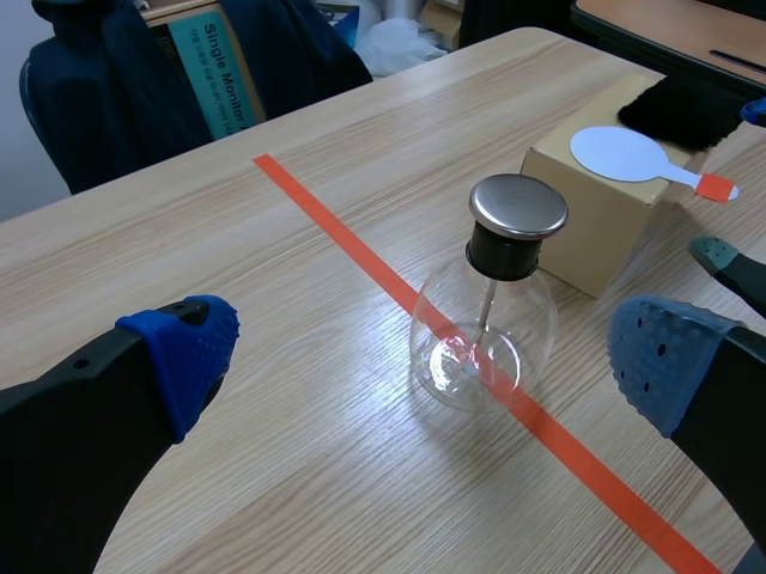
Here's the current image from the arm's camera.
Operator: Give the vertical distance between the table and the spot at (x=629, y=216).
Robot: 83 millimeters
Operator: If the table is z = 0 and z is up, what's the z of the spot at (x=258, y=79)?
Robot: 23 millimeters
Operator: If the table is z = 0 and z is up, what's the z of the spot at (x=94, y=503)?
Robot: 231 millimeters
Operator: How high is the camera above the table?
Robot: 306 millimeters
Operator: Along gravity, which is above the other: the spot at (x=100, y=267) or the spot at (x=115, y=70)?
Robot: the spot at (x=115, y=70)
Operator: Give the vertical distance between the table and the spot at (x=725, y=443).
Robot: 226 millimeters
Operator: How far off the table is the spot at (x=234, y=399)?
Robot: 0 millimeters
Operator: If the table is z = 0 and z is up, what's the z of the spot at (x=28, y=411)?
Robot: 251 millimeters
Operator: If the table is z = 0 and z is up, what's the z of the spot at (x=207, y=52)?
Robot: 60 millimeters
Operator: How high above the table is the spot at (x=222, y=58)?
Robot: 49 millimeters
